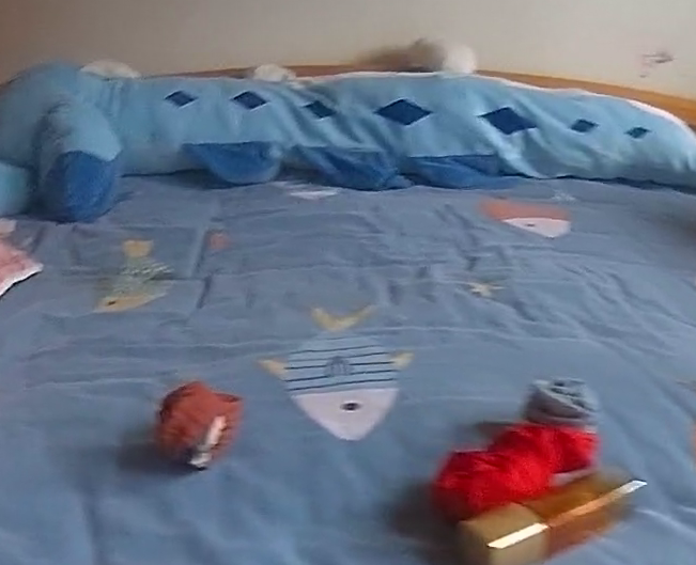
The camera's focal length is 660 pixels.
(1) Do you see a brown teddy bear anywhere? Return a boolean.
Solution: false
(2) Is the blue plush crocodile at (309, 129) nearer the camera than point (372, 254), or is it the reverse?
Solution: point (372, 254)
(3) Find a small grey scrap. Give the pixel, then the depth in m.
Solution: (562, 402), 0.395 m
(4) Can you tell me which is farther away, point (516, 247) or point (450, 187)?
Solution: point (450, 187)
(5) Measure how far the crumpled red wrapper at (517, 466) and point (358, 57) are from each other.
Solution: ~1.015 m
(6) The small brown crumpled packet and point (320, 310): which one is nearer to the camera?
Solution: the small brown crumpled packet
